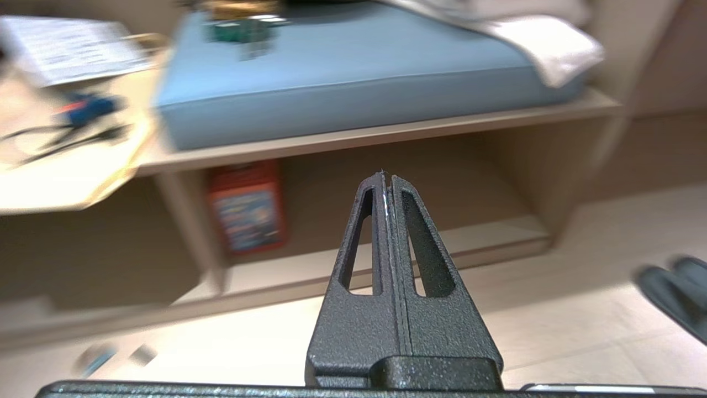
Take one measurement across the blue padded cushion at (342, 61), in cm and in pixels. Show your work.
Real span ~ 55.6 cm
Edge pixels: (162, 84), (505, 42)
Span in the image = sqrt((505 - 162)**2 + (84 - 42)**2) = 346 px
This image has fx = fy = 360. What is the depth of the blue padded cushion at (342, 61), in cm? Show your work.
Depth = focal length * real span / span in the image = 360 * 55.6 / 346 = 57.8 cm
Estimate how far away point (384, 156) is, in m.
1.120
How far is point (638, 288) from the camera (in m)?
0.858
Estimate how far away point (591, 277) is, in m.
0.885
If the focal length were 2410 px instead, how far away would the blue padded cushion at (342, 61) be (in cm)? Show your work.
Depth = focal length * real span / span in the image = 2410 * 55.6 / 346 = 387.3 cm
